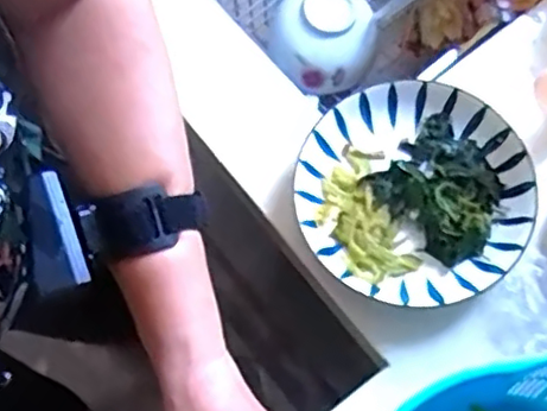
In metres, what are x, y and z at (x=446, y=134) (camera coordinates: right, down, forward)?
(0.140, -0.055, 0.579)

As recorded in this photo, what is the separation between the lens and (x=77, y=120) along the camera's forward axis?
0.383 meters

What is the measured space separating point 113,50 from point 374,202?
25.3cm

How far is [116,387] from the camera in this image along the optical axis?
1.349 metres

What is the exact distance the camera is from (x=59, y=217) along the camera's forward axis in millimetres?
388

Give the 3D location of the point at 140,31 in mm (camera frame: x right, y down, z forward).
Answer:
(-70, -91, 382)

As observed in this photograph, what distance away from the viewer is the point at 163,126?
39.1 centimetres

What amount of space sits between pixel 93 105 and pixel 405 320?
0.271 m

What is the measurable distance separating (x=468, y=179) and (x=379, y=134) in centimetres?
8.6

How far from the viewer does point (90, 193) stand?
391mm

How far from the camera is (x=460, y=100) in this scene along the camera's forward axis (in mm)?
568

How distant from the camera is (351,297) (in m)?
0.529

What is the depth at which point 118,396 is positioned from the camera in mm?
1346

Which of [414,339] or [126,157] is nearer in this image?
[126,157]

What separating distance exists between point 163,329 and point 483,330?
10.49 inches

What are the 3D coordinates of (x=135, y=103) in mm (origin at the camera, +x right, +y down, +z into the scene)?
(-74, -53, 384)

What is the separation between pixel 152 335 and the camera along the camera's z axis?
1.295ft

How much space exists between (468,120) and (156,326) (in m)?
0.313

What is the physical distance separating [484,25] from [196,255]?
38.5 centimetres
